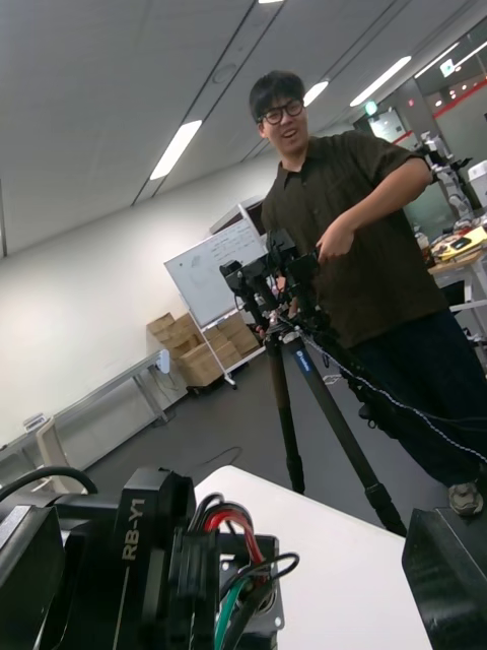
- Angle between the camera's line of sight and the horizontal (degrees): 6
